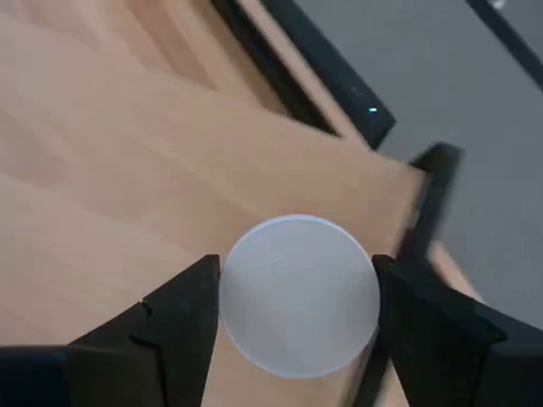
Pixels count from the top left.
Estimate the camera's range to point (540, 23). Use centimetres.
131.3 cm
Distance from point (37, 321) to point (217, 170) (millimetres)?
112 mm
